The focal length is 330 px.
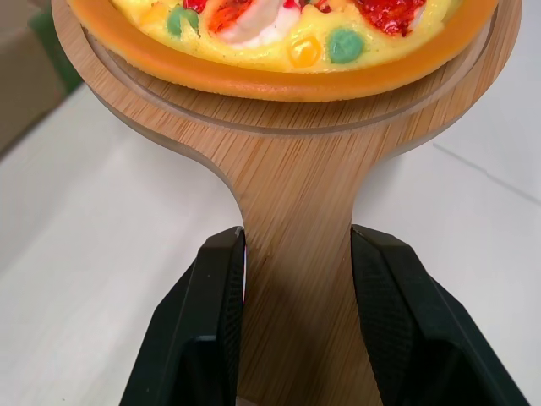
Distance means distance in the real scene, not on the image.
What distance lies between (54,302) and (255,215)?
0.14m

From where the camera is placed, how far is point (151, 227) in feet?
0.63

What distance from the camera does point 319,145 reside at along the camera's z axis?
0.10 meters

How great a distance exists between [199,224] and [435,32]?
5.79 inches

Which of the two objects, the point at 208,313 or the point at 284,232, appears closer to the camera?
the point at 208,313

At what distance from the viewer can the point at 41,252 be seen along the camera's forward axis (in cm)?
17.7

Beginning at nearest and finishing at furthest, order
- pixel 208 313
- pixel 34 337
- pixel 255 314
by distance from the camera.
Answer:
pixel 208 313, pixel 255 314, pixel 34 337

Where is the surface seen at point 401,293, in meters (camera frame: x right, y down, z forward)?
(0.025, 0.017, 0.064)

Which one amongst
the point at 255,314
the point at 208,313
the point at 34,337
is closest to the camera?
the point at 208,313

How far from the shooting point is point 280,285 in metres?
0.09

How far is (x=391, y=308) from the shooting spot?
66mm

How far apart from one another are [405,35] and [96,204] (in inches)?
6.99

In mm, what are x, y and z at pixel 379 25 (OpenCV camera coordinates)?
(33, -54, 100)

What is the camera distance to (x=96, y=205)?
0.631 ft

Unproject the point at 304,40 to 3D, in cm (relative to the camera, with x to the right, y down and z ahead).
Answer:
(1.0, -4.8, 9.7)

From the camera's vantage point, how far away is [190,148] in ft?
0.35

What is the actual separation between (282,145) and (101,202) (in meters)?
0.14

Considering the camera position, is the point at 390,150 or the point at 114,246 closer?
the point at 390,150

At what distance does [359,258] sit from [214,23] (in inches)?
3.26

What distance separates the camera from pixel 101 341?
16.6 centimetres

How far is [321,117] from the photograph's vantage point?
0.10 meters

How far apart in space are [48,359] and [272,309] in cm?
13.8
